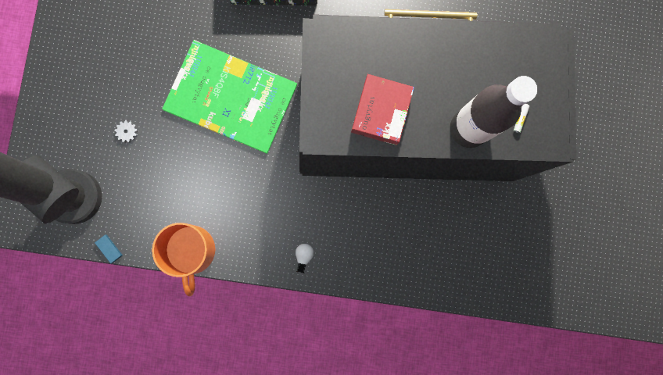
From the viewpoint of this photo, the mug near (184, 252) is 1.163 m away.
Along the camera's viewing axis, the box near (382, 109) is 0.908 m out.
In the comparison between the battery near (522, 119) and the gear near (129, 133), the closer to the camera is the battery.
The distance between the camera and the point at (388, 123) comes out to 0.907 m.
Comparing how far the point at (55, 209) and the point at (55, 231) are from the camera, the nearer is the point at (55, 209).
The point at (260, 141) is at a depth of 1.181 m.
